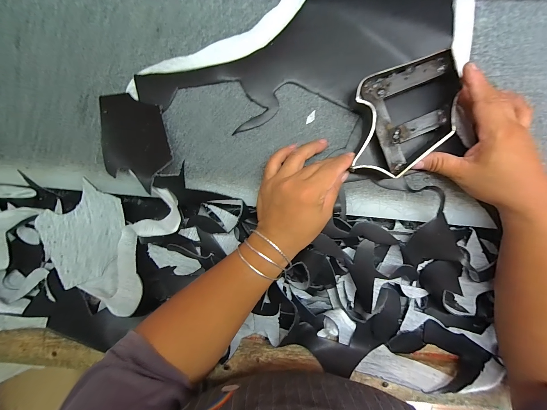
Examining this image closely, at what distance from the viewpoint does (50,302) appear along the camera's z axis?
1.045 ft

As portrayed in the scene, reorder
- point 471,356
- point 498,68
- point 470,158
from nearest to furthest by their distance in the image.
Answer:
1. point 470,158
2. point 498,68
3. point 471,356

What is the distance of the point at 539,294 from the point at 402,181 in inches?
6.63

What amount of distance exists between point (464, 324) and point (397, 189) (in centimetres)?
20.4

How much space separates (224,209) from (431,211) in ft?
0.882

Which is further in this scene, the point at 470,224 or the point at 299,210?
the point at 470,224

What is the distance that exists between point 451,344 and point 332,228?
0.232m

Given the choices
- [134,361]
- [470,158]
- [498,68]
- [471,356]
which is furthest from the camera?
[471,356]

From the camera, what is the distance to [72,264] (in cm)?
31.9

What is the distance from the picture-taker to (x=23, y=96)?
1.022 feet

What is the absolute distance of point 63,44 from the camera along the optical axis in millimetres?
305

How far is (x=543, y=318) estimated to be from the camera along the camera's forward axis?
9.30 inches

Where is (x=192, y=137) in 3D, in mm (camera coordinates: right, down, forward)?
(-104, -87, 312)

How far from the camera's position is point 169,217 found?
276mm

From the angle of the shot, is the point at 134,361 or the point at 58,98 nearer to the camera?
the point at 134,361

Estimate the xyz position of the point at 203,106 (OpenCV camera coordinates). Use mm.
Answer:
(-89, -125, 307)

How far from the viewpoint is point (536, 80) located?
0.943 feet

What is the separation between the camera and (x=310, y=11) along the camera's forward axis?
0.287 metres

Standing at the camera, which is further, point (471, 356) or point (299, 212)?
point (471, 356)

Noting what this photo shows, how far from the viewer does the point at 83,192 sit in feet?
1.039

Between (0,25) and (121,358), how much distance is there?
1.393 ft

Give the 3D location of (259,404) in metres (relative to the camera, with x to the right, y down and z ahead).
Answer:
(-0.011, 0.162, 0.196)

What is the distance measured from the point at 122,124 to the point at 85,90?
6.4 centimetres
